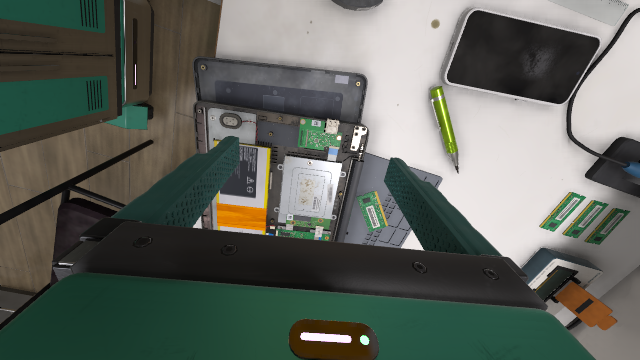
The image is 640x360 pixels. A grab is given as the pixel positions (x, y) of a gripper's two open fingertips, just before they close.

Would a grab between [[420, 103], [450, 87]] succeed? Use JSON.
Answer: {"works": false, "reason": "off_balance"}

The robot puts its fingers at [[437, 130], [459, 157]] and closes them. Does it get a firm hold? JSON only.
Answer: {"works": false, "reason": "too_narrow"}

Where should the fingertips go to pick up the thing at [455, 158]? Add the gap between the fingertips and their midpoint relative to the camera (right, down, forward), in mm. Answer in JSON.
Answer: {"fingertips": [[430, 140], [459, 127]], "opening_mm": 37, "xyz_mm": [161, -59, 306]}

